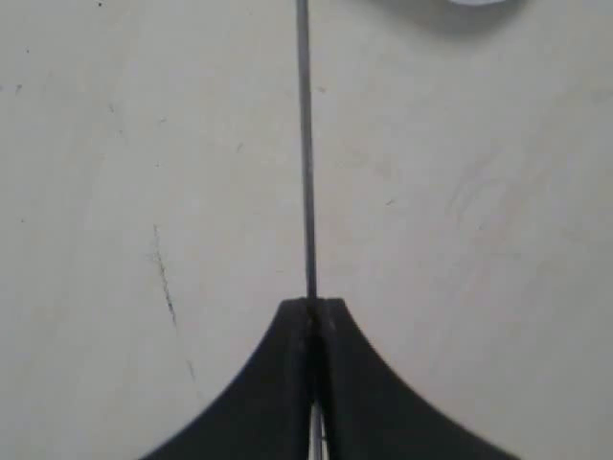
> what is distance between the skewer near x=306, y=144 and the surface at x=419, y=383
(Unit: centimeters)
~14.5 centimetres
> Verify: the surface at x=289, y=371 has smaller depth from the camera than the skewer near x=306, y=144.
yes
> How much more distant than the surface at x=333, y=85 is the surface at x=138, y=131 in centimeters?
~3.4 centimetres
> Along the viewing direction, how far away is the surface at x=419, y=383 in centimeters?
~26.2 centimetres
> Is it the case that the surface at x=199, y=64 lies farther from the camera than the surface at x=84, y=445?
no
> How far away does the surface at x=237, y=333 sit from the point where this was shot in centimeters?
~28.4 centimetres
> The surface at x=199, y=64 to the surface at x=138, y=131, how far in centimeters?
~5.3 centimetres
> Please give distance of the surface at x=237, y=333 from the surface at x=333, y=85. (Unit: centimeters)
~15.5 centimetres
